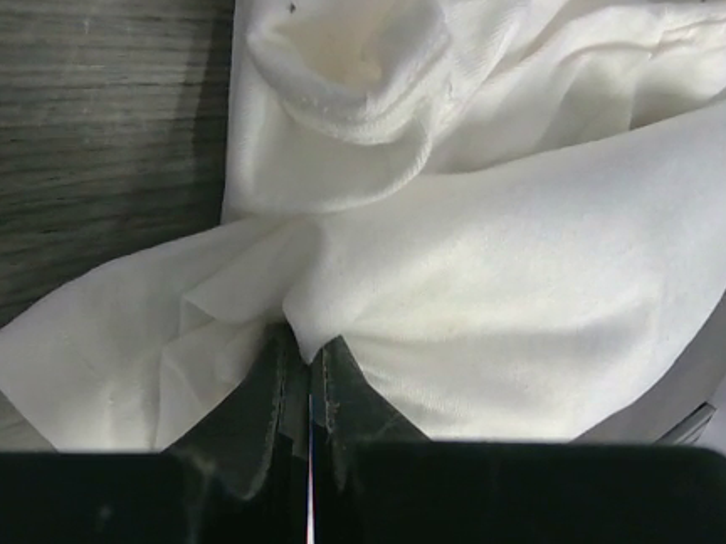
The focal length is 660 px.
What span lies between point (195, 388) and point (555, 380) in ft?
0.320

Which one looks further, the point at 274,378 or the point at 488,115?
the point at 488,115

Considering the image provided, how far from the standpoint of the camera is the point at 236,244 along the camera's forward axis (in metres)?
0.134

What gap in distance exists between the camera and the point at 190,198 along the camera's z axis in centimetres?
13.0

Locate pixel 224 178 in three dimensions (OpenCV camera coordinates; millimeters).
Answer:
(-29, -19, 134)

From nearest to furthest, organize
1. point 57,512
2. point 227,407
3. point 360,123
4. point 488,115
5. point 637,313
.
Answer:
point 57,512 < point 227,407 < point 360,123 < point 488,115 < point 637,313

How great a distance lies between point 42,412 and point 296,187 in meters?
0.067

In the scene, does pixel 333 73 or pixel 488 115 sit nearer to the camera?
pixel 333 73

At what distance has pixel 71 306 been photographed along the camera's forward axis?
12.1cm

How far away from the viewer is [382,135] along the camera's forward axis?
134mm

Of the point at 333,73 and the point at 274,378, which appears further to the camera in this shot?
the point at 333,73

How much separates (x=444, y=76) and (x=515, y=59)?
3.7 centimetres

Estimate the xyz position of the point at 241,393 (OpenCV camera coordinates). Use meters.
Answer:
(-0.019, 0.018, 0.100)

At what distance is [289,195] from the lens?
13.3 cm

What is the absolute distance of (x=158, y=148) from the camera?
119mm

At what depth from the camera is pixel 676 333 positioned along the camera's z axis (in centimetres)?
20.9

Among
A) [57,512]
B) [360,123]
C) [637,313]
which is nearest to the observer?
[57,512]

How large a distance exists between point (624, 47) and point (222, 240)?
13.3cm

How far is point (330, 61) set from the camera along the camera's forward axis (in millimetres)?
131

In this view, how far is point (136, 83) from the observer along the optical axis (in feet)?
0.360

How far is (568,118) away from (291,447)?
0.470ft

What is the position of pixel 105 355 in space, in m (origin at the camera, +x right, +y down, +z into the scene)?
(-0.052, 0.017, 0.130)

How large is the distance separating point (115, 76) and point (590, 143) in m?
0.130
